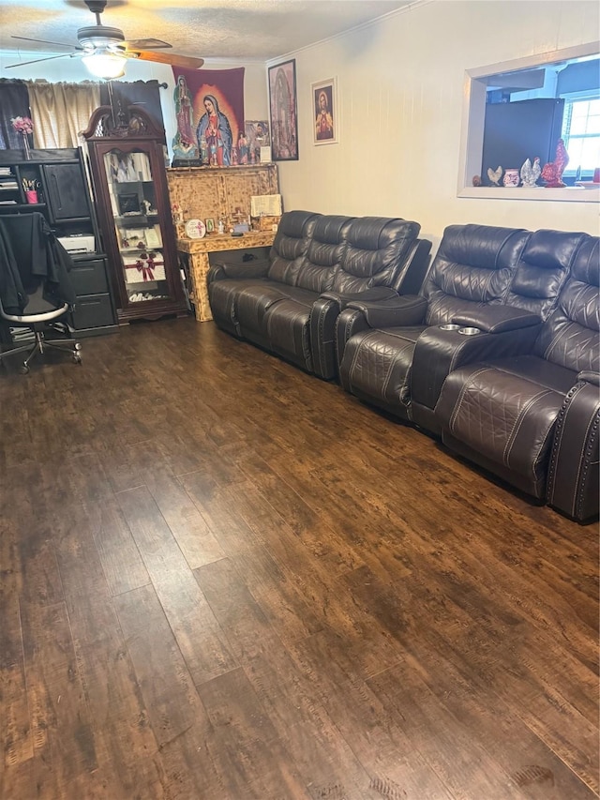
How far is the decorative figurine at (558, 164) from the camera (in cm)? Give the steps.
Edges: (559, 139), (551, 188)
True size ≈ 29.4 cm
Apparent size = √((559 − 551)² + (188 − 139)²) = 50 px
Focal length ≈ 550 px
Depth = focal length × true size / apparent size = 550 × 29.4 / 50 = 323.4 cm
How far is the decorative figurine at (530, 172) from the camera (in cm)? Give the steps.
Edges: (528, 158), (528, 187)
True size ≈ 17.9 cm
Apparent size = 187 − 158 = 29 px
Depth = focal length × true size / apparent size = 550 × 17.9 / 29 = 339.5 cm
